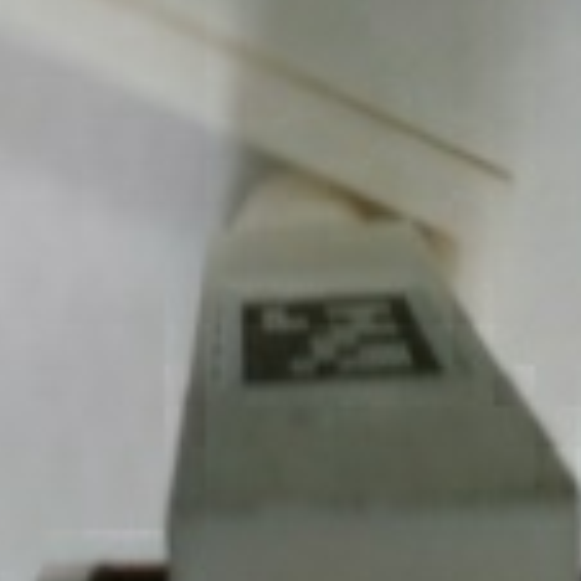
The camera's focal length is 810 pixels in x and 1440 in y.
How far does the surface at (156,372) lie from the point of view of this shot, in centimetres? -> 15.5 centimetres or so.
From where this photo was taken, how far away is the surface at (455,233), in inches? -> Somewhere near 5.0 inches.
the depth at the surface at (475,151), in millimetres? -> It's about 126 millimetres away.
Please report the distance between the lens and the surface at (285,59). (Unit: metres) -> Roughly 0.123 metres from the viewpoint.
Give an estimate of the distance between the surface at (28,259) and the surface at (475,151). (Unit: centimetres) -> Best guess: 8.2 centimetres.
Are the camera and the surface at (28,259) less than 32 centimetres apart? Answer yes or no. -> Yes
